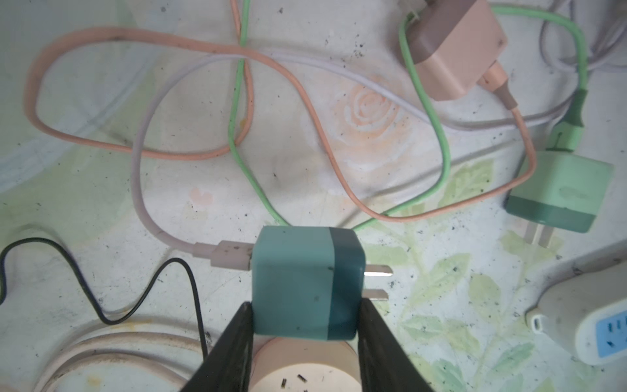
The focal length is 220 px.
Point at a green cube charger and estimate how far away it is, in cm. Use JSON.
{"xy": [308, 263], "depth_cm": 8.3}
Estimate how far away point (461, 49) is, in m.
0.12
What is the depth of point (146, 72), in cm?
14.2
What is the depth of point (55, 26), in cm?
13.6
